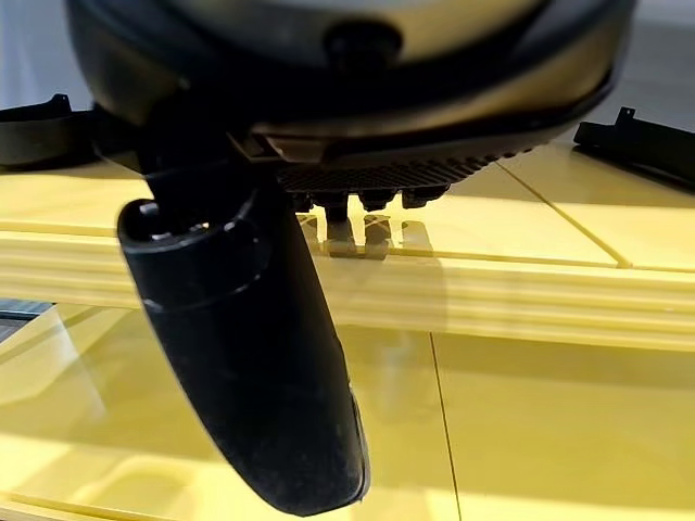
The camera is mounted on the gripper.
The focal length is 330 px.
Figure out whether the spot at pixel (290, 468) or the spot at pixel (392, 294) is nearer the camera. The spot at pixel (290, 468).
Find the depth of the spot at pixel (326, 459). 3.1 inches.
which one closer to camera, the spot at pixel (679, 277) or the spot at pixel (348, 492)? The spot at pixel (348, 492).
What distance separates the spot at pixel (679, 277) from the spot at pixel (290, 468)? 7.6 inches.
need distance the spot at pixel (326, 459) to the spot at pixel (242, 401) 1.1 inches.
